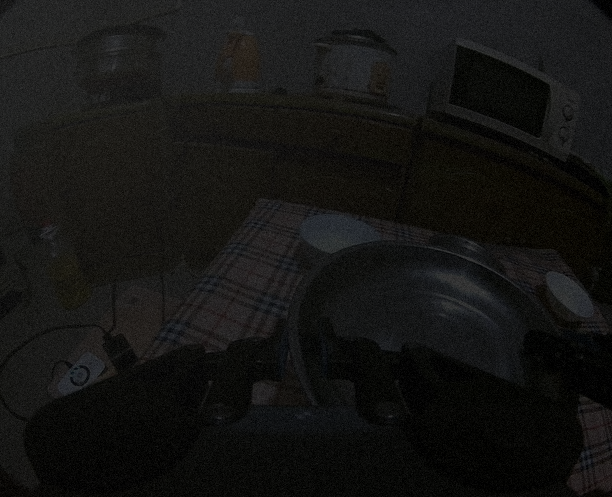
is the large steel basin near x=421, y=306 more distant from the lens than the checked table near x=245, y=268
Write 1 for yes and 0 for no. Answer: 0
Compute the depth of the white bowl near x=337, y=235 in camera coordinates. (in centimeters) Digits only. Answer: 48.3
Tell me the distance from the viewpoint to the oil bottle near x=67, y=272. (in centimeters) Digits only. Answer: 77.5
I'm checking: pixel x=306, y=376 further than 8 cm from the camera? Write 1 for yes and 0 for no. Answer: 1
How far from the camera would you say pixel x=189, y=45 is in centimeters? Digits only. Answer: 103.1
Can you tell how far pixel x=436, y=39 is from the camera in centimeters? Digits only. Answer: 80.4
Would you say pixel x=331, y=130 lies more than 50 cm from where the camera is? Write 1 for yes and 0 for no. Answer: 1
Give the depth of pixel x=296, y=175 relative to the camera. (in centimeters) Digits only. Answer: 80.1
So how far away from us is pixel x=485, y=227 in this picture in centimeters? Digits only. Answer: 71.2
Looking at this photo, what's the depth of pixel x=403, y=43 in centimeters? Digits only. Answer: 85.6
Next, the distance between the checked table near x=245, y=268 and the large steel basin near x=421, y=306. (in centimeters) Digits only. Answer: 29.6
